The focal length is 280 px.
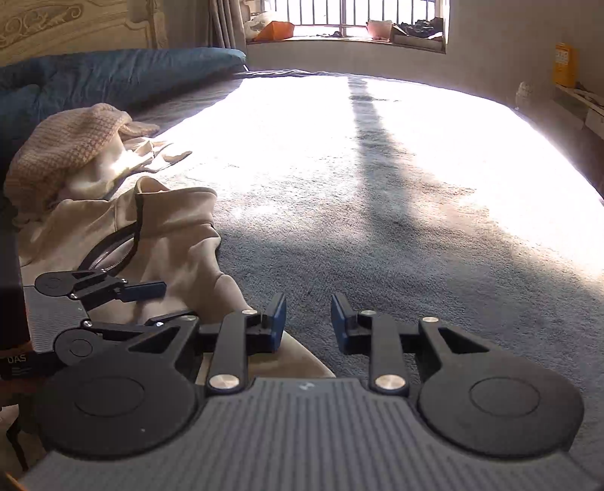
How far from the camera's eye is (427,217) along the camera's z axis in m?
0.317

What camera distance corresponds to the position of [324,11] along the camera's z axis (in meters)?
1.958

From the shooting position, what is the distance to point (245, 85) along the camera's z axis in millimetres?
956

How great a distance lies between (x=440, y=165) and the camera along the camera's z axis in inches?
16.37

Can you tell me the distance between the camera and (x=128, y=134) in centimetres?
54.9

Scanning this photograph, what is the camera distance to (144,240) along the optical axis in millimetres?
296

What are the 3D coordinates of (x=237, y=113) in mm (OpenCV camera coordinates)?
(-178, -313, 671)

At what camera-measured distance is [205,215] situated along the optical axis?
11.91 inches

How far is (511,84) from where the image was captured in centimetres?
116.8

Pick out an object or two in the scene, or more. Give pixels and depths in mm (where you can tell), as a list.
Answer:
- dark blue pillow (125,72): 760 mm
- jacket (170,242): 281 mm
- pale cloth (151,155): 489 mm
- knitted beige garment (68,147)

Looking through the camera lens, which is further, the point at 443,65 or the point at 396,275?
the point at 443,65

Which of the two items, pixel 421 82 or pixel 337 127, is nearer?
pixel 337 127

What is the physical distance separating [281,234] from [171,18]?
200.3cm

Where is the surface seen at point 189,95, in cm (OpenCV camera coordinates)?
(-45.6, -54.1, 94.1)

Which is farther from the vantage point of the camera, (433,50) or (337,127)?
(433,50)

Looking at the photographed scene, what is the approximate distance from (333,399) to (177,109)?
0.949m

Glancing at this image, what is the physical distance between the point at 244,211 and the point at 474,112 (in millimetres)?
750

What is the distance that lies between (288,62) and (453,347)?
2.046 m
